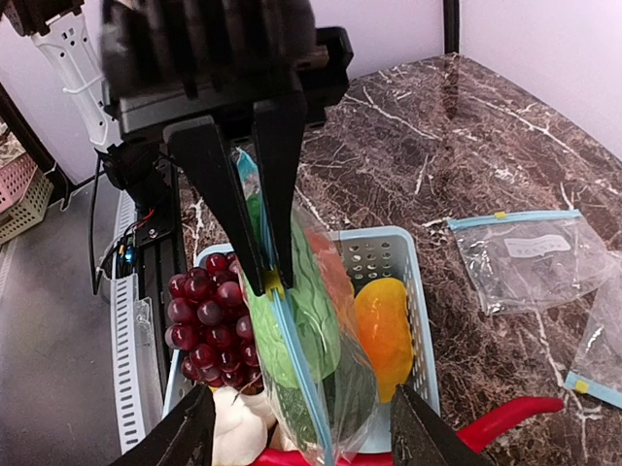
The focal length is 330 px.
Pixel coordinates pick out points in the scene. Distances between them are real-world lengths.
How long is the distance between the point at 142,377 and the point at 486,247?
427 millimetres

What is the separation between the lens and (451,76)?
1.991 feet

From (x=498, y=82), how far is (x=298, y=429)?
72.5 centimetres

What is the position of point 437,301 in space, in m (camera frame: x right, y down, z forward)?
(0.143, 0.071, 0.327)

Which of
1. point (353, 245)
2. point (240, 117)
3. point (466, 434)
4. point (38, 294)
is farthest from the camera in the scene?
point (38, 294)

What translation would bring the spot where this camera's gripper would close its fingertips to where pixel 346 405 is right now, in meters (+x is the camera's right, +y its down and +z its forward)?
(0.022, 0.034, 0.057)

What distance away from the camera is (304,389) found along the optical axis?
0.441 feet

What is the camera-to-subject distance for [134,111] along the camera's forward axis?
0.10 m

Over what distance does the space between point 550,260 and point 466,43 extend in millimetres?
640

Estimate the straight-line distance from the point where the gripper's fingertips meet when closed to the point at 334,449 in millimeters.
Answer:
73

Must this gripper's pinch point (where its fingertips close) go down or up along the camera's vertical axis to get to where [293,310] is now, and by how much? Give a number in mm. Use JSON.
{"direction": "up", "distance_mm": 18}

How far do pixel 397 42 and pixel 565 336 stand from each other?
0.70 m

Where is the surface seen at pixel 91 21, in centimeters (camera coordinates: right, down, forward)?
(-36.7, -37.0, 41.9)

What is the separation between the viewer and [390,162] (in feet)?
1.55

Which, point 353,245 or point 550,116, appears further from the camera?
point 550,116

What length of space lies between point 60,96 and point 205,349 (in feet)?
2.06

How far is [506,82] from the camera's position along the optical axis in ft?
1.85

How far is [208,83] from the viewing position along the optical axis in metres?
0.11

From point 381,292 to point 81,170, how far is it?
2.309 feet

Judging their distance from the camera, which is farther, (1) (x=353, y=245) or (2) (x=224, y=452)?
(1) (x=353, y=245)

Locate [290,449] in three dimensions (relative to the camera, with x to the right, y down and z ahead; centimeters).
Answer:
(-0.9, 15.9, 21.1)

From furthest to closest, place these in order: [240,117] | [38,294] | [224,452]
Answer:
1. [38,294]
2. [224,452]
3. [240,117]

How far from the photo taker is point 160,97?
106mm

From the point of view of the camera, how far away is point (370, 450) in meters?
0.25

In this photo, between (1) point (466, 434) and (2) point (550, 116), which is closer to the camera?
(1) point (466, 434)

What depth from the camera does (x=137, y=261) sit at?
45.3cm

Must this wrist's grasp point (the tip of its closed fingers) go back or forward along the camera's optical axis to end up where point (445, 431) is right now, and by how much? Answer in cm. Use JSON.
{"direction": "back", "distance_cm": 2.9}
